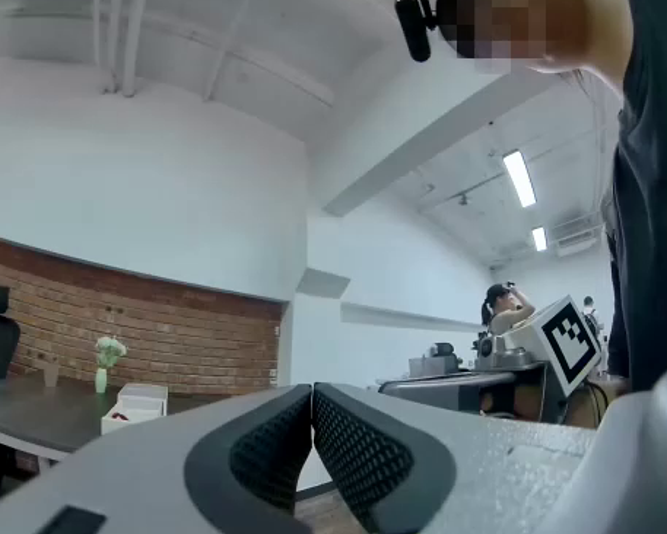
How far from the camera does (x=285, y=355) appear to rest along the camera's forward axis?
4.830ft

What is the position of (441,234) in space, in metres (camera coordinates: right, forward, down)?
(1.984, 3.845, -0.603)

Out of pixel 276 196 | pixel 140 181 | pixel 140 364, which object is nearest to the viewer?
pixel 140 364

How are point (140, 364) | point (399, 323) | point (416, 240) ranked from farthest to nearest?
point (416, 240), point (399, 323), point (140, 364)

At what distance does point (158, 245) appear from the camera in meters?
1.11

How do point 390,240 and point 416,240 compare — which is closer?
point 390,240

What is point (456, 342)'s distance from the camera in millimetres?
3433

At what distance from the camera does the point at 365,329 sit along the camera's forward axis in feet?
7.19

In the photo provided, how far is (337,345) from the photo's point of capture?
1.67m

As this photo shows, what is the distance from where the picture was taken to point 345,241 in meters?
2.13

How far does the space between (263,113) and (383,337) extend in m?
2.66

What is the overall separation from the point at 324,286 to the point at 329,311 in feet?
0.68

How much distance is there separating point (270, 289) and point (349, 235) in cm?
103.1

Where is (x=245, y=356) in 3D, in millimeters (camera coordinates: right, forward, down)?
(-604, 1394, 629)

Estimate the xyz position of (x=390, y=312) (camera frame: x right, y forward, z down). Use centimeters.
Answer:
(62.2, 234.2, 49.8)

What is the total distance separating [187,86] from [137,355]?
7.534ft

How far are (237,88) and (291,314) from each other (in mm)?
2083

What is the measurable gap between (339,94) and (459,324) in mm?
3722

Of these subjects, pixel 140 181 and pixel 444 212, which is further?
pixel 444 212

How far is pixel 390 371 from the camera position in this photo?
2.25 meters

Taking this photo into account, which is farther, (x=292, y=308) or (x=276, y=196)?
(x=276, y=196)

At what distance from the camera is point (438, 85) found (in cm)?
99.8

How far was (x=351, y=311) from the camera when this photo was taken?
2.11 meters
